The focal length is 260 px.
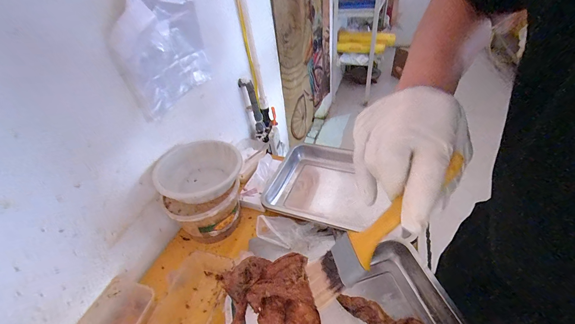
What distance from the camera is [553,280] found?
380 mm

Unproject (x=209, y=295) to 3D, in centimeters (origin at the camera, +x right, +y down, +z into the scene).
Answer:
(-16.8, 28.9, 55.3)

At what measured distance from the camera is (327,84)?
2280 mm

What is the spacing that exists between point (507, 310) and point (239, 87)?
868 millimetres

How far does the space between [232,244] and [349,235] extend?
19.00 inches

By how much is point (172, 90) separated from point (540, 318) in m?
0.79

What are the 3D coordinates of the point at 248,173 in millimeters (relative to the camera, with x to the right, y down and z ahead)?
(-121, 35, 802)

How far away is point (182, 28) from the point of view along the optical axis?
0.59 metres

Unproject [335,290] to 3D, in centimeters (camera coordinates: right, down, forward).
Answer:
(4.3, 11.5, 23.0)

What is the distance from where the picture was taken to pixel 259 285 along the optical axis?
27.1cm

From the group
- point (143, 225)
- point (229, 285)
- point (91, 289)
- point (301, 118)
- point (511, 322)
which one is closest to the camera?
point (229, 285)

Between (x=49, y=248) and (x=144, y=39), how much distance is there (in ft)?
1.32

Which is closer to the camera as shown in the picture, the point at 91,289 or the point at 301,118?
the point at 91,289

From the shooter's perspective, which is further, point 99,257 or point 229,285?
point 99,257

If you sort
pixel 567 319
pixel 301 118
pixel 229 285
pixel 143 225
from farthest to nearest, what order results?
pixel 301 118
pixel 143 225
pixel 567 319
pixel 229 285

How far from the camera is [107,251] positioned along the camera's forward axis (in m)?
0.53

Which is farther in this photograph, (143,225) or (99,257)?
(143,225)

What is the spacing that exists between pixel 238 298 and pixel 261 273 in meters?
0.03

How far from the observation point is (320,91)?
2187mm

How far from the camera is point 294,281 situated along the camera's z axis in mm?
282

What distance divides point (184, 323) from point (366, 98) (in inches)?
97.28

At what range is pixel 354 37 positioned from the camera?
248.4cm

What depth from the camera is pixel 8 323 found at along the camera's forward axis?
399 mm
